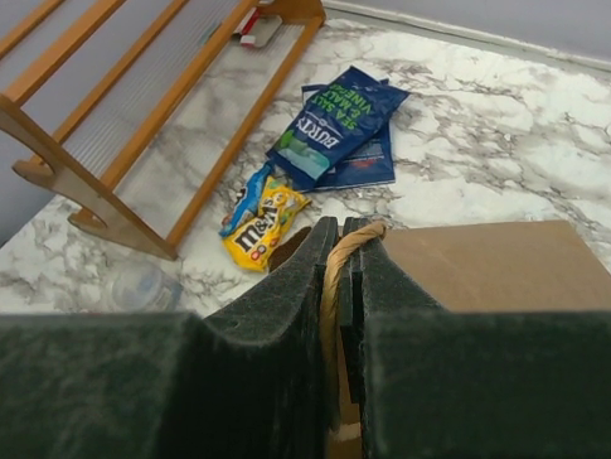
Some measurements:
(1) If the blue packet at pixel x=350, y=110 tows the yellow packet at pixel x=252, y=244 behind it, which way is the pair heading in the image, left or right?
Solution: Right.
(2) From the camera's viewpoint, should the yellow packet at pixel x=252, y=244 be moved left or right to close the sideways gap to the blue packet at pixel x=350, y=110?
Solution: Right.
(3) Which of the blue packet at pixel x=350, y=110 or the yellow packet at pixel x=252, y=244 survives longer if the picture is cropped downward from its top?
Solution: The yellow packet.
